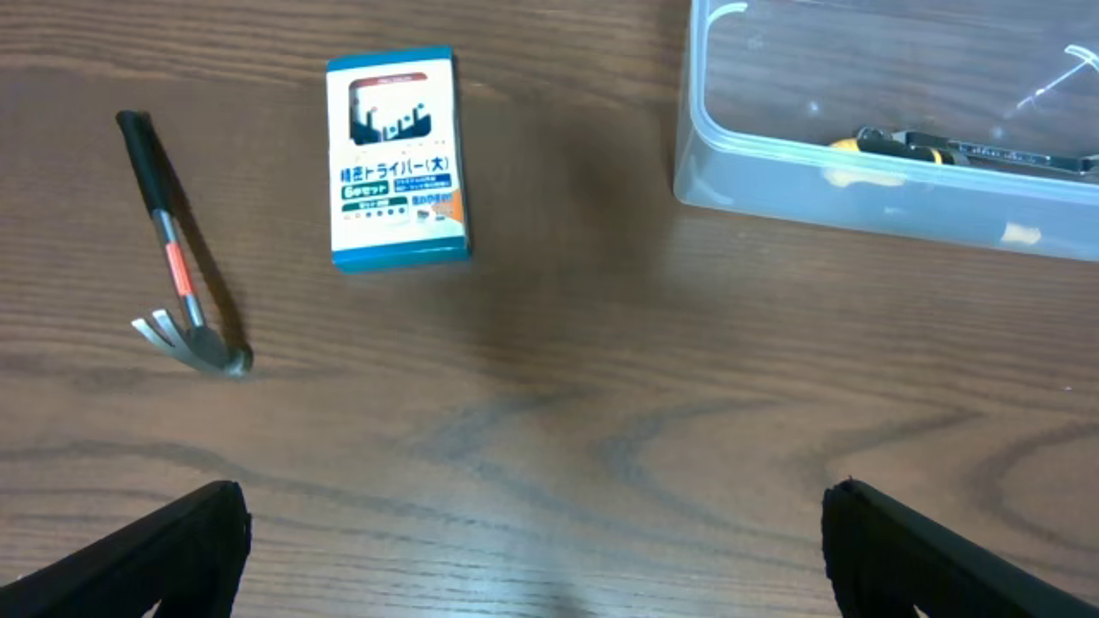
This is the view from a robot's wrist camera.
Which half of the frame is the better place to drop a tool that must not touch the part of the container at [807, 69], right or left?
Left.
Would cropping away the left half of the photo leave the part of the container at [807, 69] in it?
Yes.
